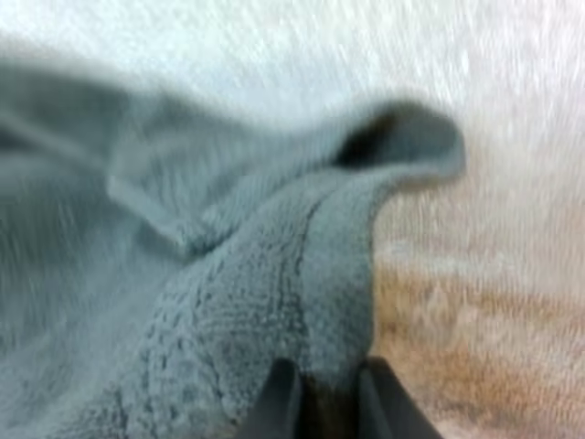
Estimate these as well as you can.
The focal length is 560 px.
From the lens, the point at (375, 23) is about 0.295 m away.
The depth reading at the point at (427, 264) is 0.284 m.
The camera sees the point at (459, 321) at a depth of 0.279 m.
